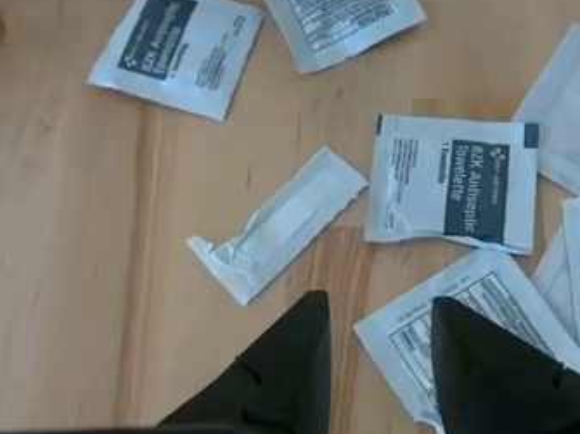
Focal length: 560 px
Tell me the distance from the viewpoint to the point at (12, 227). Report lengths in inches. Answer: 8 in.
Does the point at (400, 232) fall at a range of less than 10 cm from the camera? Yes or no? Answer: No.
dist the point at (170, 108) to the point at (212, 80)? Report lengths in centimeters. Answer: 2 cm.
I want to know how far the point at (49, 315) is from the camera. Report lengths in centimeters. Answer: 20 cm.
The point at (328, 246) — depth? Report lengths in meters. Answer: 0.19 m.
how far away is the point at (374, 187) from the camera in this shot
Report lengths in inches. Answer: 8 in.
